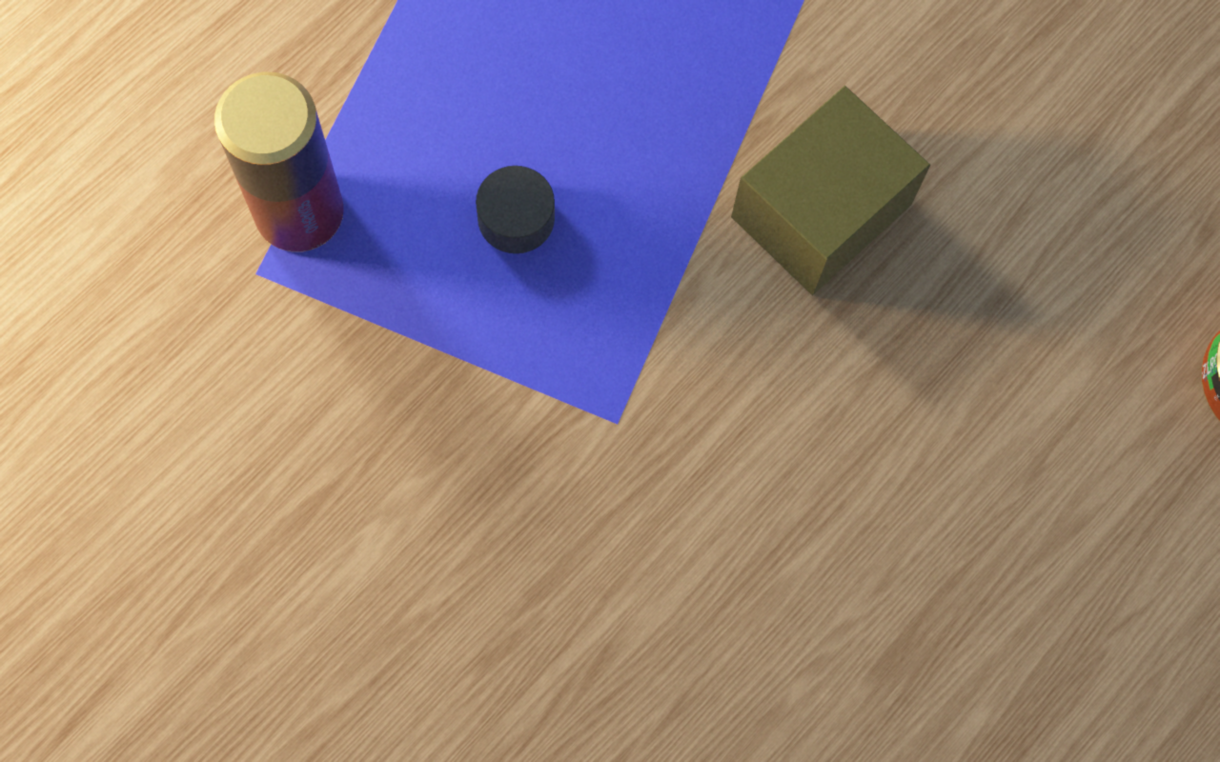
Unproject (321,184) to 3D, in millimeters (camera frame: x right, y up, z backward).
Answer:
(-159, 109, -990)

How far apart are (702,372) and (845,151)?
0.495 feet

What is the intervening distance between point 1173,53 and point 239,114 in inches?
22.62

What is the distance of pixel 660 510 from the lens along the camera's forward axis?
1.017 m

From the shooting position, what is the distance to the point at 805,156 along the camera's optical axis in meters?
1.019

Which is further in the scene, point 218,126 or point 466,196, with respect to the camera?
point 466,196

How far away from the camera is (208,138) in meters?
1.077

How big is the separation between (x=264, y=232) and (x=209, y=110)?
98 millimetres

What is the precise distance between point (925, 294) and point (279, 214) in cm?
37.8

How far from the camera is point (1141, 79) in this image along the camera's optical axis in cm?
110.6

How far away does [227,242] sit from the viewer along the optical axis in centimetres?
105.8

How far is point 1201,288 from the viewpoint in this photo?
1.066 meters

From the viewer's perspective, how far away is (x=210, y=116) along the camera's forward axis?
1.081m

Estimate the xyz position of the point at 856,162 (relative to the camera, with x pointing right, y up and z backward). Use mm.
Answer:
(140, 124, -1018)

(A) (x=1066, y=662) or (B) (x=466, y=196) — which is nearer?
(A) (x=1066, y=662)

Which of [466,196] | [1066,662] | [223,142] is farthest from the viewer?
[466,196]

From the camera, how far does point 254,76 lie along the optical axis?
942 millimetres
